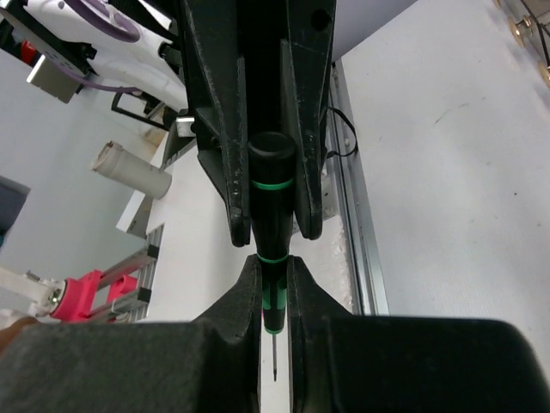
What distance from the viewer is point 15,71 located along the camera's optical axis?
2.018m

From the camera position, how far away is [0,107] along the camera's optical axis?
1.911 meters

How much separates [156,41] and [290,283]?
11.71 inches

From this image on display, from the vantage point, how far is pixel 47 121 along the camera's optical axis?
204.8cm

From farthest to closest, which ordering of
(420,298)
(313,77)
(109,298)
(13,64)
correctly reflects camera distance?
(13,64)
(109,298)
(420,298)
(313,77)

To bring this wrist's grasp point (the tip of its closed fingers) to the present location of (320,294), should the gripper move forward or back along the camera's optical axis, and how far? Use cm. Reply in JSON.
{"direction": "back", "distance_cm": 5.4}

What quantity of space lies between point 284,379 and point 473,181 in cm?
32.7

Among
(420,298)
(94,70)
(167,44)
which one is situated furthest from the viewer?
(94,70)

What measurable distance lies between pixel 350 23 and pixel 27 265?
1966 mm

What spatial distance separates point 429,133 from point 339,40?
0.337 metres

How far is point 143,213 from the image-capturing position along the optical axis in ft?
3.330

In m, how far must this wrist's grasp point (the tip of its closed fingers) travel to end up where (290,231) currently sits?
0.024

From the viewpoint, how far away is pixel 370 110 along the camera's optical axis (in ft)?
1.721

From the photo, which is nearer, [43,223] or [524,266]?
[524,266]

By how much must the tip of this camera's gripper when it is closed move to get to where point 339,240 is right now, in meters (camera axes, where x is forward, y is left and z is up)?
(0.307, -0.084, -0.019)

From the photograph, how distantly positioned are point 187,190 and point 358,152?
49.6 cm

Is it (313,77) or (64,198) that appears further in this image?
(64,198)

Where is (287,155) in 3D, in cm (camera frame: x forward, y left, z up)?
(10.8, -0.3, 1.7)

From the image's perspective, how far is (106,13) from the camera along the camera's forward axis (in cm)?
30.9

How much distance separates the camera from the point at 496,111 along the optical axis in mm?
383

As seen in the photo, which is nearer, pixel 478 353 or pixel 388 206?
pixel 478 353

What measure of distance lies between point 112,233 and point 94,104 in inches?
35.93

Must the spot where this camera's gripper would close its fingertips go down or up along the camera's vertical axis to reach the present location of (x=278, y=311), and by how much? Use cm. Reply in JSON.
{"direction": "down", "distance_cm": 2.1}

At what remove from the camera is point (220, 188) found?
148 mm

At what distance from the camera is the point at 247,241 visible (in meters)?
0.114

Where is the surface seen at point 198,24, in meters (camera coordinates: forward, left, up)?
(0.122, 0.030, 0.067)

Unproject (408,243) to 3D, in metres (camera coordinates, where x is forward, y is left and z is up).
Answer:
(0.393, -0.151, -0.041)
